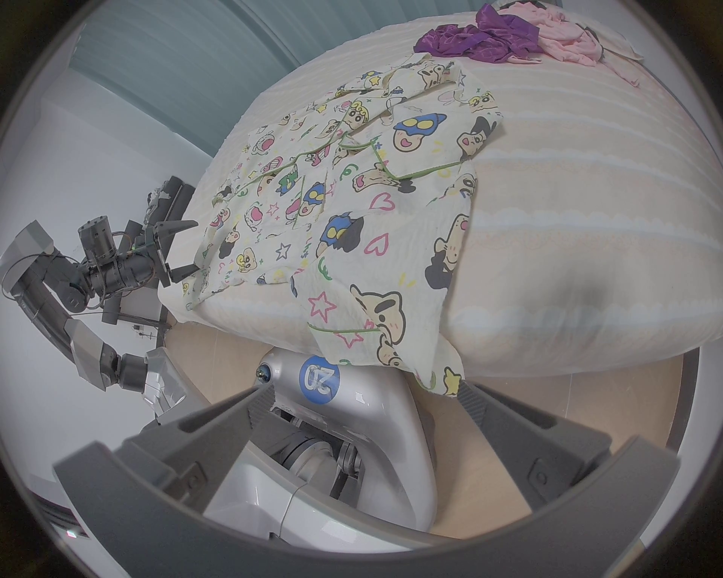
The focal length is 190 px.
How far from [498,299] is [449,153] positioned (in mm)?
133

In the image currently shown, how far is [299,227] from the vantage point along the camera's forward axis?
21.3 cm

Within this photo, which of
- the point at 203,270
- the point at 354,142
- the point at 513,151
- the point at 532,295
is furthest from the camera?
the point at 203,270

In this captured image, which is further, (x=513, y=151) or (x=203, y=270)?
(x=203, y=270)

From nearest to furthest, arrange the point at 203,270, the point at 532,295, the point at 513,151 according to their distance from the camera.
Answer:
the point at 532,295 < the point at 513,151 < the point at 203,270

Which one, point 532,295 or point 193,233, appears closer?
point 532,295

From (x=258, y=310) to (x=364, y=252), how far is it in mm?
156

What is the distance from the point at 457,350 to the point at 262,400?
12.7 cm

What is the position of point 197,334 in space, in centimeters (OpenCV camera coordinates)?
(-122.2, 33.2, 117.8)

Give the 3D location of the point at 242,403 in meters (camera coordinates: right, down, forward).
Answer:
(-0.047, 0.045, 0.064)

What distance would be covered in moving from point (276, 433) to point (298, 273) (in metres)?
0.235

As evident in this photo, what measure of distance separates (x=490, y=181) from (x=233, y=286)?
1.076 feet

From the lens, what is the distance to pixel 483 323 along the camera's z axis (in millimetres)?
119

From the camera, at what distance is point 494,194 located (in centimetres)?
13.0

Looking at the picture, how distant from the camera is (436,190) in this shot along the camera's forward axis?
152 millimetres

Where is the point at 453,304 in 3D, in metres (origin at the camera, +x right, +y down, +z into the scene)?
(0.065, 0.010, 0.129)

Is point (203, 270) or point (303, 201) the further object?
point (203, 270)

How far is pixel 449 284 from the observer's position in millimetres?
123

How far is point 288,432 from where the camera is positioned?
24.0cm

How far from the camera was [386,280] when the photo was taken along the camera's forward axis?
13.1 centimetres

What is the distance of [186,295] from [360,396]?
41.6cm

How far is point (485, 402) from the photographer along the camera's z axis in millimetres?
64

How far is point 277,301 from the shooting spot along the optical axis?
0.203 m
